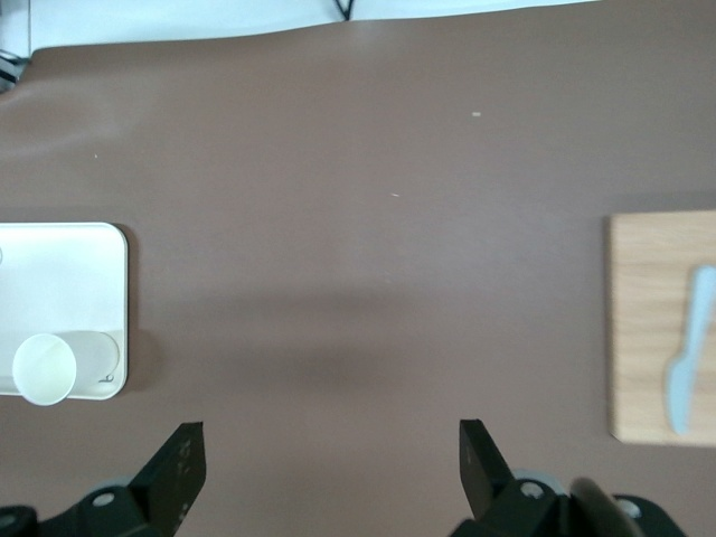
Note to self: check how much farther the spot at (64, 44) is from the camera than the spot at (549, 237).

Depth difference is 8.7 cm.

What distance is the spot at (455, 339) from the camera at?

Around 48.3 cm.

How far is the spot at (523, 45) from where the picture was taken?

The camera is 47.7 cm from the spot at (523, 45).

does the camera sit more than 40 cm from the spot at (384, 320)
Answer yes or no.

yes

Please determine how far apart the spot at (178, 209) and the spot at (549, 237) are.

Roughly 43.6 cm.

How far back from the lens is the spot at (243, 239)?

51.9 cm from the camera.

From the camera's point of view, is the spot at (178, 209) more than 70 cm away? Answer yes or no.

no

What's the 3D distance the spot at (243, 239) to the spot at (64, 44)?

It's about 35.7 cm.

